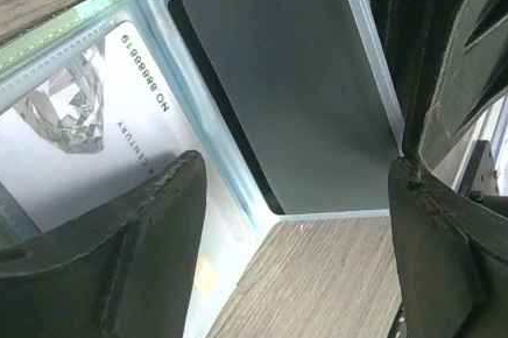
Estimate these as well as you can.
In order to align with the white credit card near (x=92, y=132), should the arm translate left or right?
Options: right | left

left

